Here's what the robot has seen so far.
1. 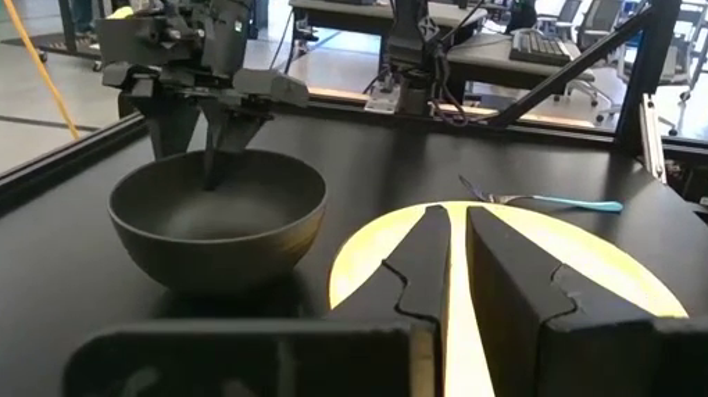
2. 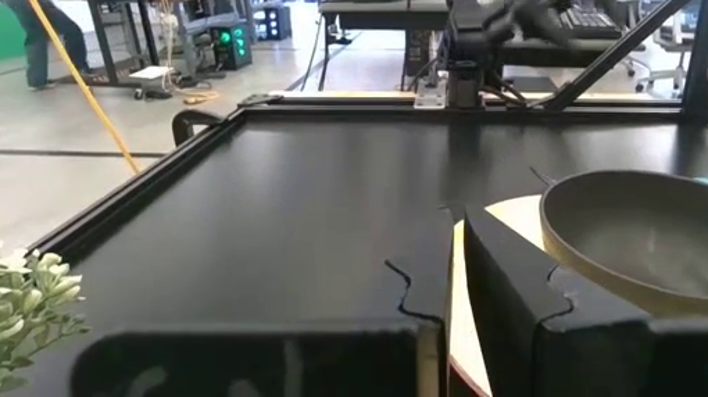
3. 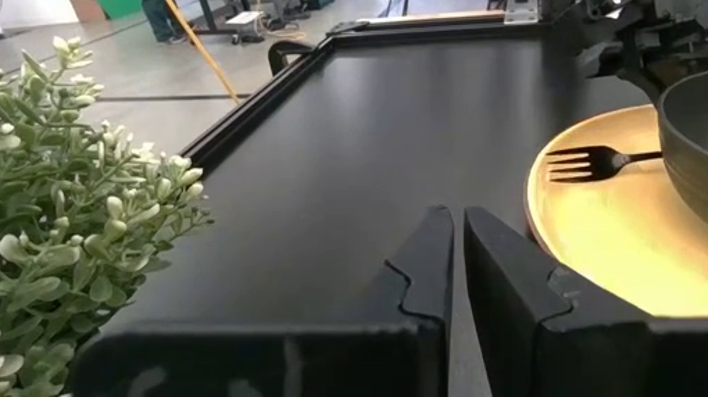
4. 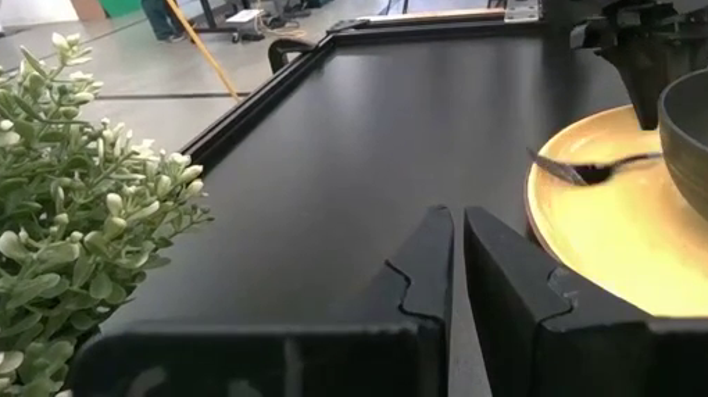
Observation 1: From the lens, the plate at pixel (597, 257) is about 40 cm away.
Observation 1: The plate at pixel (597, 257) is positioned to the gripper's right.
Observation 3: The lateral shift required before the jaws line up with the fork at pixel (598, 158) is 13 cm right.
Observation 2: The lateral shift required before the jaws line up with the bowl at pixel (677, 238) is 18 cm right.
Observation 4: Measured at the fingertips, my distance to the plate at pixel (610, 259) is 19 cm.
